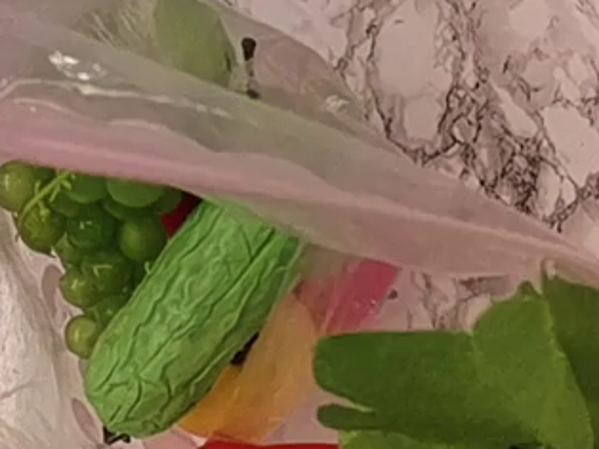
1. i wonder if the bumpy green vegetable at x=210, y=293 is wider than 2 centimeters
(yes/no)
Yes
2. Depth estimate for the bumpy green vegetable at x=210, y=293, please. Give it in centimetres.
Around 19.7 centimeters
